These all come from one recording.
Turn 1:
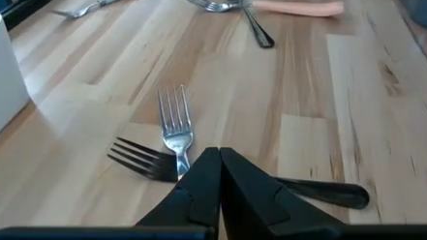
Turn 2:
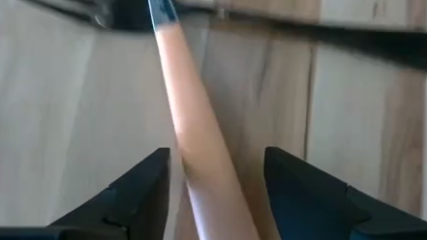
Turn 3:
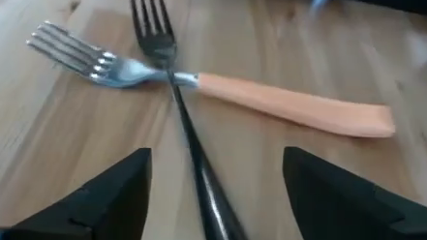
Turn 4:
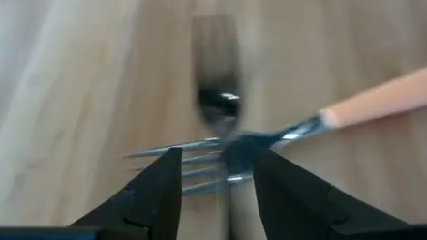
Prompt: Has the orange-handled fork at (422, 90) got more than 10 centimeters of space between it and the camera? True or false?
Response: true

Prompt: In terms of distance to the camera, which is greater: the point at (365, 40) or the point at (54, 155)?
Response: point at (365, 40)

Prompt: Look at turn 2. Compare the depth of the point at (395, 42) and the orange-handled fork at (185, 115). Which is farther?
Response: point at (395, 42)

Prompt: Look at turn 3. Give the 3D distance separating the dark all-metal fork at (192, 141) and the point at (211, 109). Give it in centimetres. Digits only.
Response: 2.6

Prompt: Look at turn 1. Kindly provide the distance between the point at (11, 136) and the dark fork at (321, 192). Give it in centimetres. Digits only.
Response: 25.0

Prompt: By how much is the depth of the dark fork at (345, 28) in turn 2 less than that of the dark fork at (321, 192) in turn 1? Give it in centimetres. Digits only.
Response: 8.2

